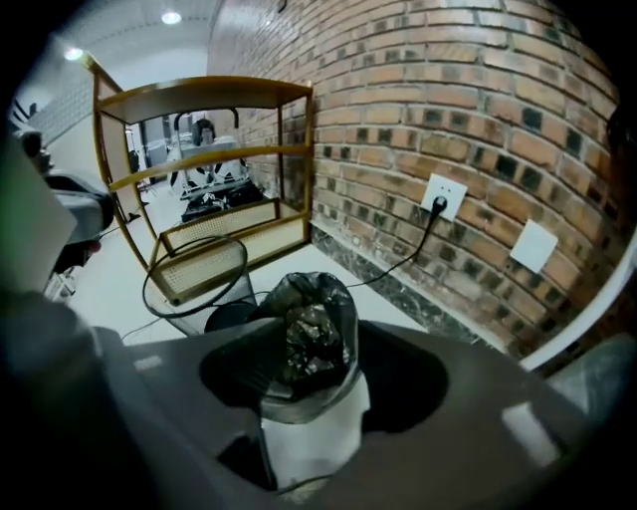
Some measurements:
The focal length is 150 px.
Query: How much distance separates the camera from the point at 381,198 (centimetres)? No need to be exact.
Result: about 42 centimetres
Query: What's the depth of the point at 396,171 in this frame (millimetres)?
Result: about 349 millimetres
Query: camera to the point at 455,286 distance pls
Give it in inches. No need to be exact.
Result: about 13 inches
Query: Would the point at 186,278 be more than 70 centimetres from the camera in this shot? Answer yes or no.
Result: no
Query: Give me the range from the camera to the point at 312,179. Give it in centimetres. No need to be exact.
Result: about 62 centimetres
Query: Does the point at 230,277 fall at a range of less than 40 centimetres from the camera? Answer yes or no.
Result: no
